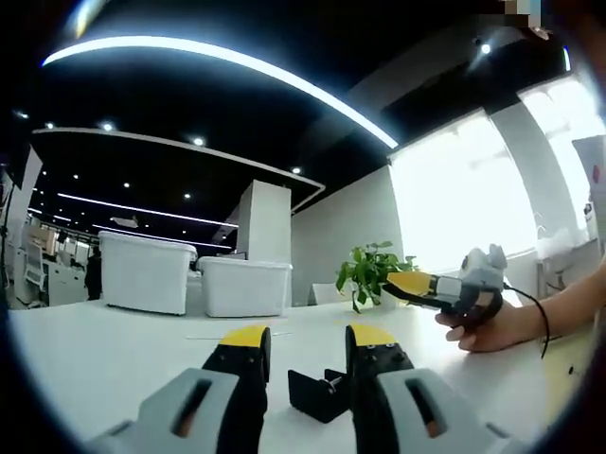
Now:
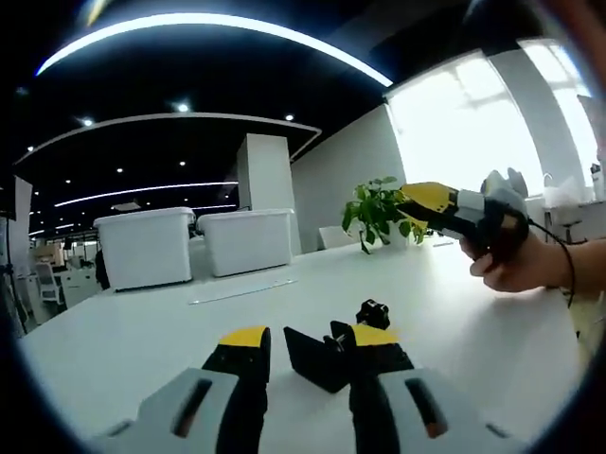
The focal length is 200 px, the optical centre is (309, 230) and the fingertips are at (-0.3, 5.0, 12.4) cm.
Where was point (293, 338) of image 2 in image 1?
[292, 377]
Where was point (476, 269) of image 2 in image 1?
[451, 336]
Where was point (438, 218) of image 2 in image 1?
[419, 299]
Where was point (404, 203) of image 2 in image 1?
[388, 285]
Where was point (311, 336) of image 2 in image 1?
[307, 375]
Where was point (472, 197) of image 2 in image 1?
[451, 283]
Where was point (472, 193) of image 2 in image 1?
[450, 279]
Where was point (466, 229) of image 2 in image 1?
[444, 307]
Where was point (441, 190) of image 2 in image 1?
[423, 278]
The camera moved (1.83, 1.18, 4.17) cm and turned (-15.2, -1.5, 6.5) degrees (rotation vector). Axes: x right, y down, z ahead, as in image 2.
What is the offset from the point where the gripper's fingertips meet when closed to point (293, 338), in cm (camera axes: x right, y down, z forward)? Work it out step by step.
Match in image 1: (292, 377)
Lens distortion: too large to triangulate
Depth by eye ≈ 13.2 cm
Right of the camera ≈ -1.2 cm
Down from the camera ≈ 7.9 cm
From the fingertips = (right, down, depth) − fingertips = (-1.2, 7.9, 13.2) − (-0.3, 5.0, 12.4) = (-0.9, 2.9, 0.8) cm
Between the fingers? no
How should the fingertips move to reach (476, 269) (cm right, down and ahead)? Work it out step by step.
Match in image 1: (451, 336)
Lens distortion: too large to triangulate
Depth by eye ≈ 18.7 cm
Right of the camera ≈ 21.7 cm
Down from the camera ≈ 4.9 cm
From the fingertips = (right, down, depth) − fingertips = (21.7, 4.9, 18.7) − (-0.3, 5.0, 12.4) = (22.0, -0.1, 6.3) cm
Between the fingers? no
